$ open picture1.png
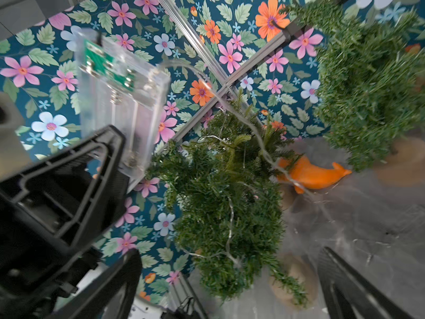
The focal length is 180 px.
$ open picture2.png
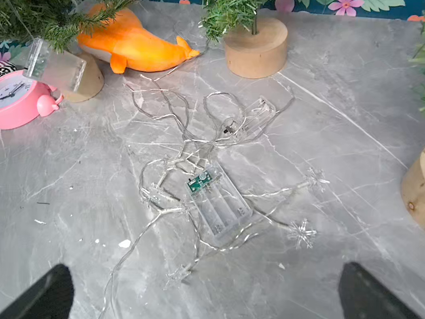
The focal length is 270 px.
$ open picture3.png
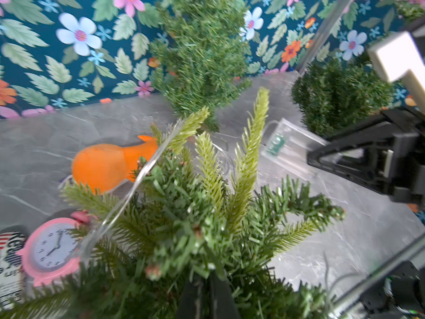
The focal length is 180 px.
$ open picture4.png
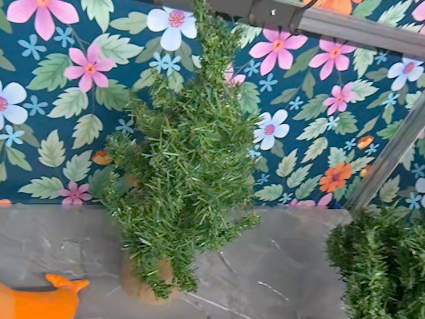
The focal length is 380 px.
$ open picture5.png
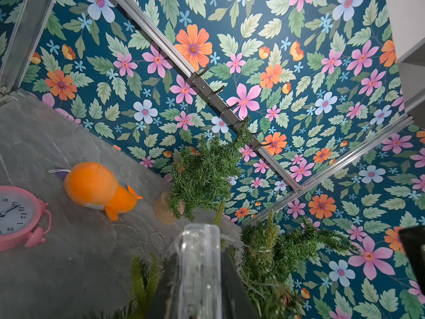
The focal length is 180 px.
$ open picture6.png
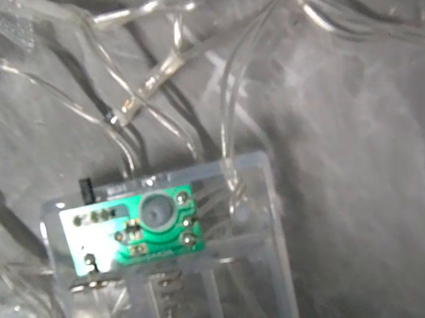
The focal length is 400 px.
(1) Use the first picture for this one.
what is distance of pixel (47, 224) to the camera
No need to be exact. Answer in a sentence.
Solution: Pixel (47, 224) is at a depth of 0.13 meters.
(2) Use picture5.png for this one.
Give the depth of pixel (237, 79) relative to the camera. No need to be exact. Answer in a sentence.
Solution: From the lens, pixel (237, 79) is about 0.63 meters away.
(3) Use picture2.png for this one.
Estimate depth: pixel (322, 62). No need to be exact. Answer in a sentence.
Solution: The estimated depth of pixel (322, 62) from the camera is 0.46 meters.
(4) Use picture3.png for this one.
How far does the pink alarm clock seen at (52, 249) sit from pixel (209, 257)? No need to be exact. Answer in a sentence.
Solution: Taking depth into account, pixel (209, 257) and the pink alarm clock seen at (52, 249) are 0.44 meters apart.
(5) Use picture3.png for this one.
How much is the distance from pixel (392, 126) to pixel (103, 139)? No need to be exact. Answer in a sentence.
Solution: A straight line from pixel (392, 126) to pixel (103, 139) would be 0.60 meters long.
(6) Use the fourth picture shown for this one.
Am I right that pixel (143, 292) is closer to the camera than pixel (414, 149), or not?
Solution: yes
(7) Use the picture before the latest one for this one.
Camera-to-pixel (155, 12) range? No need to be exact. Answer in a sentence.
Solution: The depth of pixel (155, 12) is 0.50 meters.
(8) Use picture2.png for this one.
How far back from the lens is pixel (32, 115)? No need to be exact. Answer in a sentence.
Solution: Measured from the camera, pixel (32, 115) is 0.45 meters away.
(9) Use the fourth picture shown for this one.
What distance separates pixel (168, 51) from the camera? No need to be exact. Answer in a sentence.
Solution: Looking through the camera, pixel (168, 51) is about 0.63 meters away.
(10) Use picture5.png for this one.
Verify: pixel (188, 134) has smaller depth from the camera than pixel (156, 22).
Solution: no
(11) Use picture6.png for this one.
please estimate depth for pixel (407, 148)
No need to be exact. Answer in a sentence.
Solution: Measured from the camera, pixel (407, 148) is 0.10 meters away.
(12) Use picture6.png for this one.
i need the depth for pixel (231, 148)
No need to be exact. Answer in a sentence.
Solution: The image puts pixel (231, 148) at a depth of 0.10 meters.
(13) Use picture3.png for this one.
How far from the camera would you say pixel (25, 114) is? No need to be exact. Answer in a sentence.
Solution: The z-distance from the camera to pixel (25, 114) is 0.51 meters.
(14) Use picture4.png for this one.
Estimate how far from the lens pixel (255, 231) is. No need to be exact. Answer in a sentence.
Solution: The estimated depth of pixel (255, 231) from the camera is 0.83 meters.
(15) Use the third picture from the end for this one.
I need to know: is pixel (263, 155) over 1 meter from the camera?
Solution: no
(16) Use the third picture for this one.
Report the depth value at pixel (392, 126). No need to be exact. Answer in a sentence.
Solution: Seen from the camera, pixel (392, 126) lies at a depth of 0.17 meters.
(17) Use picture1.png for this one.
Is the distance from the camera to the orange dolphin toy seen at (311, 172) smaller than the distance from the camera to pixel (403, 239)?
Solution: no
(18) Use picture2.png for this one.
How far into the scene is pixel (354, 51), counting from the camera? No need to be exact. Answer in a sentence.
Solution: The distance from the camera to pixel (354, 51) is 0.46 meters.
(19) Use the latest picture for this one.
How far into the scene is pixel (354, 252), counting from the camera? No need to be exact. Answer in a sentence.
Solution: The distance between the lens and pixel (354, 252) is 0.10 meters.
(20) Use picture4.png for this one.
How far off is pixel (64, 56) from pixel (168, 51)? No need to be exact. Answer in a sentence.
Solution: The vector from pixel (168, 51) to pixel (64, 56) has a length of 0.16 meters.
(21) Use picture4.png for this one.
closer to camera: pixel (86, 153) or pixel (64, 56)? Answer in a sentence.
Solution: Comparing how far pixel (86, 153) and pixel (64, 56) are from the camera, the nearer is pixel (64, 56).
